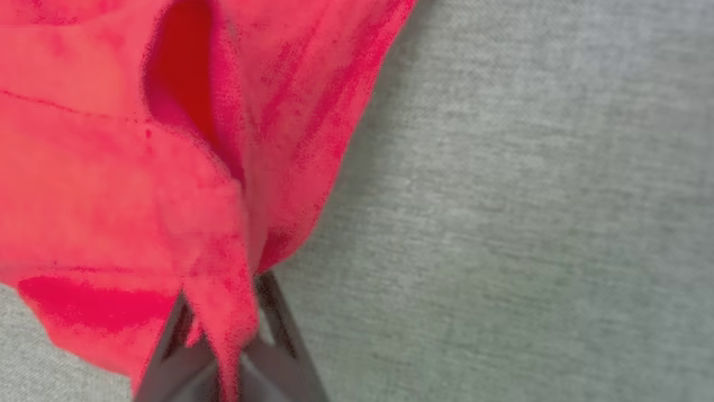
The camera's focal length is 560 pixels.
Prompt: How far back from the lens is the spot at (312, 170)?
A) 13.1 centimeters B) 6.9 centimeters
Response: A

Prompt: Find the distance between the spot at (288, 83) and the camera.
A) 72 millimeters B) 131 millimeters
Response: B

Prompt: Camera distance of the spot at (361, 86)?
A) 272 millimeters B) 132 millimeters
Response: B

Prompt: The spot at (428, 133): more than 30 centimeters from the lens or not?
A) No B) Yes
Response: A

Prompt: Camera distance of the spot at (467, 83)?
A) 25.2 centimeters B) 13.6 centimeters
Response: B

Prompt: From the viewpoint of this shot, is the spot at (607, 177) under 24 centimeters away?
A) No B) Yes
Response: B

